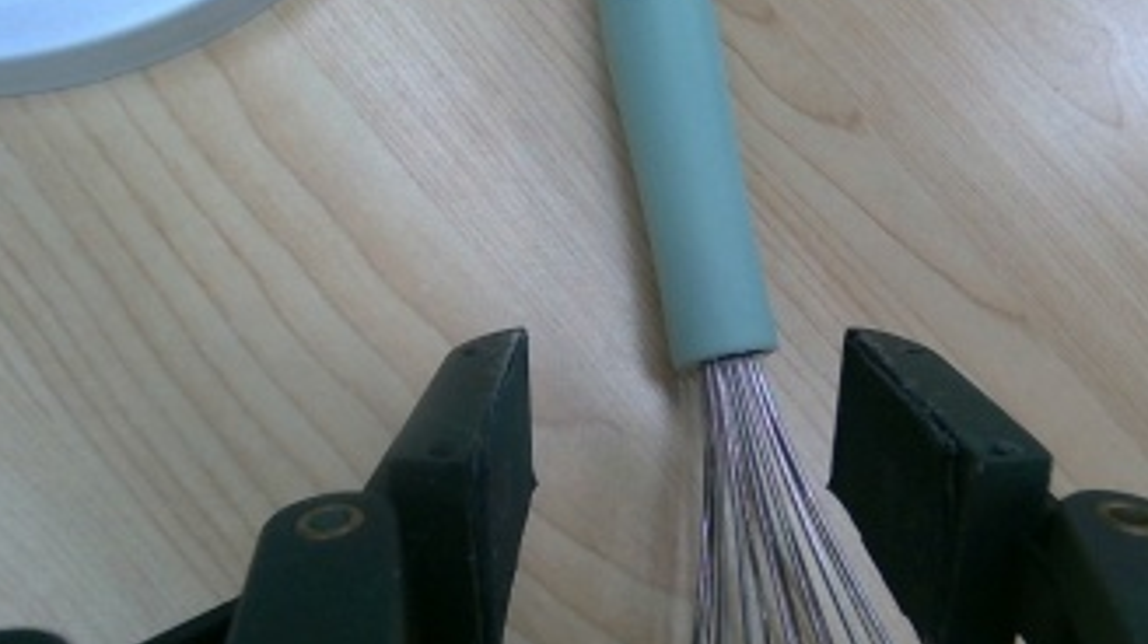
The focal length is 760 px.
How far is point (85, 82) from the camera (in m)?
0.16
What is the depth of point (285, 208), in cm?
16.2
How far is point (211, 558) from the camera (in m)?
0.15
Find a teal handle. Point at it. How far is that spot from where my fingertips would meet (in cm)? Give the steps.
Where the fingertips would meet: pixel (701, 411), depth ≈ 11.2 cm
Teal handle: pixel (684, 159), depth ≈ 15.5 cm
Forward = object depth − fingertip depth = 15.5 − 11.2 = 4.3 cm
Right of the fingertips ≈ 0.0 cm
Down from the fingertips ≈ -4.9 cm
Total distance = √(forward² + right² + down²) = √(4.3² + 0.0² + (-4.9)²) = 6.5 cm
